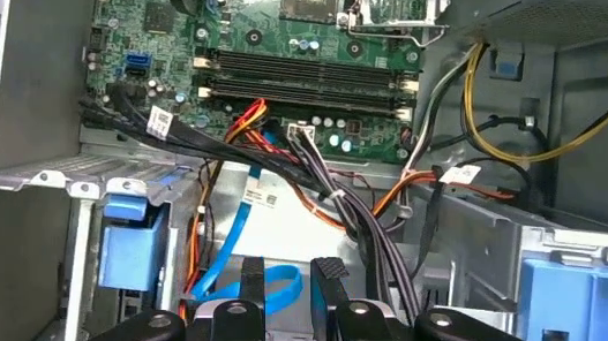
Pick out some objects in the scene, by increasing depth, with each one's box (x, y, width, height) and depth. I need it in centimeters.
blue plastic drive bracket: [103, 195, 45, 26], 19.0 cm
blue plastic drive bracket: [98, 207, 70, 84], 19.6 cm
black cable bundle: [290, 132, 130, 193], 25.7 cm
black cable bundle: [82, 89, 235, 99], 26.5 cm

